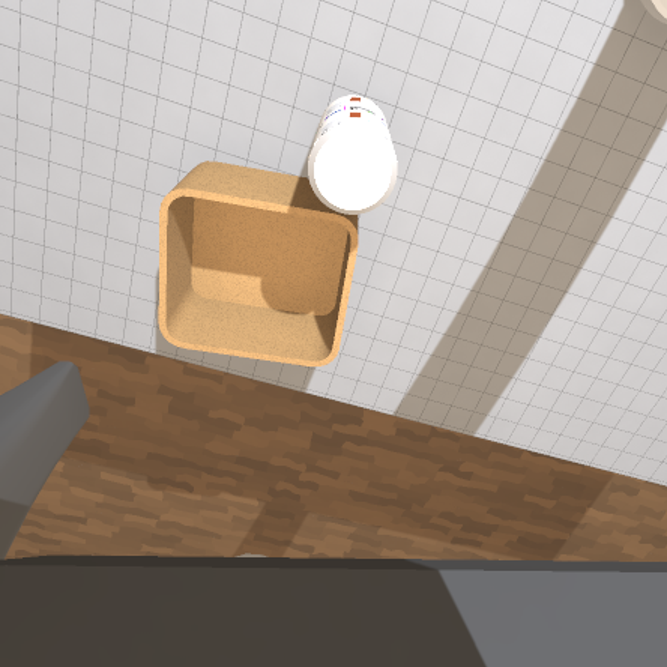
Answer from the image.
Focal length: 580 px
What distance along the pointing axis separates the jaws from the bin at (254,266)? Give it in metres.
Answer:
0.389 m
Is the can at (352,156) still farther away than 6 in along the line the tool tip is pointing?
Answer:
Yes
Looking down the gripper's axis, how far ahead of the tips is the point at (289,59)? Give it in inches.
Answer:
15.7 in
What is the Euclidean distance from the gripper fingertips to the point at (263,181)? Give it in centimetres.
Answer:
37.9 cm
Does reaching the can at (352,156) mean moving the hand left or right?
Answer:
Left
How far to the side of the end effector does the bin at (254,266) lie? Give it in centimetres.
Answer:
10.3 cm left
